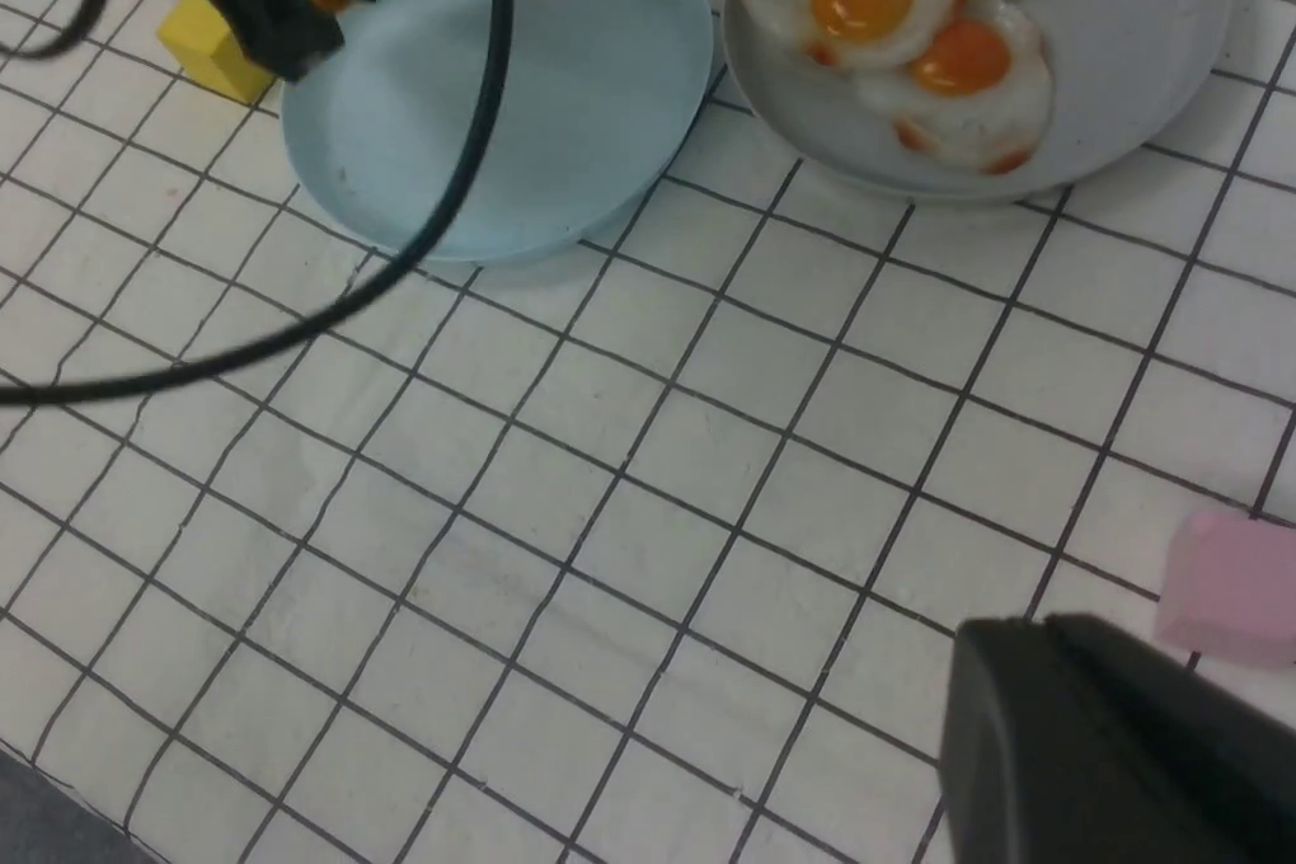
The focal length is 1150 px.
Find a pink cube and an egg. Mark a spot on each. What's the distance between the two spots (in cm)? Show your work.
Pink cube: at (1245, 569), depth: about 32.9 cm
Egg: at (850, 4), depth: about 45.5 cm
Offset across the image: about 22.3 cm
Depth offset = 45.5 - 32.9 = 12.6 cm
Distance = sqrt(offset across the image^2 + depth offset^2) = sqrt(22.3^2 + 12.6^2) = 25.6 cm
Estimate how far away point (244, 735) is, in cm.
41.2
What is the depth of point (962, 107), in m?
0.440
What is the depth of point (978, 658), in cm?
9.8
